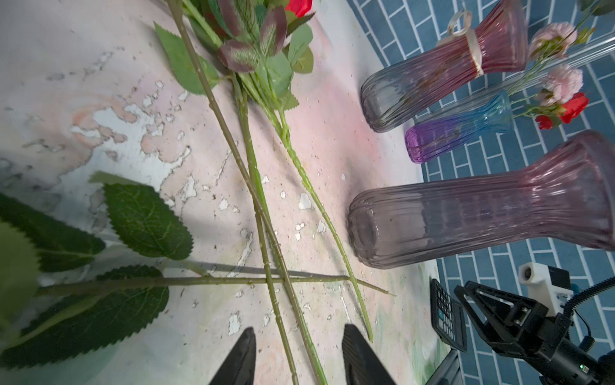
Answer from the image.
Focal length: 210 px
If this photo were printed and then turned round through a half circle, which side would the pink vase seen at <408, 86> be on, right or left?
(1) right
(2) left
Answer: (2) left
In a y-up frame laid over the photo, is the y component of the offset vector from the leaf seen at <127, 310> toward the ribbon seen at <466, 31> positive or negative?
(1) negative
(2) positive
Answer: (2) positive
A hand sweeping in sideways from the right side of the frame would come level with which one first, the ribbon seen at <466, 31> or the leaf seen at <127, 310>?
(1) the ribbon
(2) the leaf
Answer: (1) the ribbon
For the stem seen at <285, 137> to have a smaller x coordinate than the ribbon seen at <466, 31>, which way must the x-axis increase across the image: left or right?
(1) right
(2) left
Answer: (1) right
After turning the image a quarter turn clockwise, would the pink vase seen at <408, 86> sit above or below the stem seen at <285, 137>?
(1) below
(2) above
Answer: (1) below
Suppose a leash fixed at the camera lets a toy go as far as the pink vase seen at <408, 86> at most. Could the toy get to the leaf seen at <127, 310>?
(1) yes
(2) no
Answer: (1) yes
